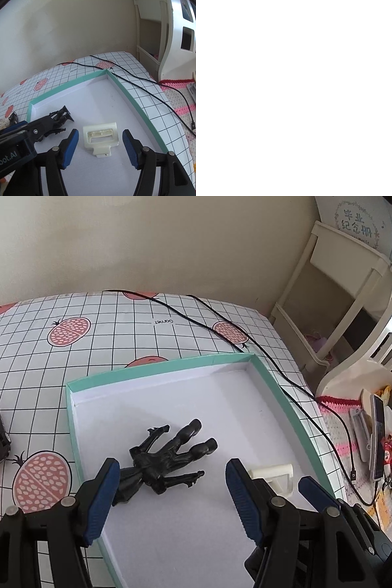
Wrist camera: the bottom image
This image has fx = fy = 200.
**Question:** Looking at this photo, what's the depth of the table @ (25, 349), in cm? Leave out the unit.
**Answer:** 20.2

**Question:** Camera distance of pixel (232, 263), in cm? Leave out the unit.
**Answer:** 39.6

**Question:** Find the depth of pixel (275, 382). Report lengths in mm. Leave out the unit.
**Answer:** 240

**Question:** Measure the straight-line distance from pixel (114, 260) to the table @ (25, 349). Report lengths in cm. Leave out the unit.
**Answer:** 26.4

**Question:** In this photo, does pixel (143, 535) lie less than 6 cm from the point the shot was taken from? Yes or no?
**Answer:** no

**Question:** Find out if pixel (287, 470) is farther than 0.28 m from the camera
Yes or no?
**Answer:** no

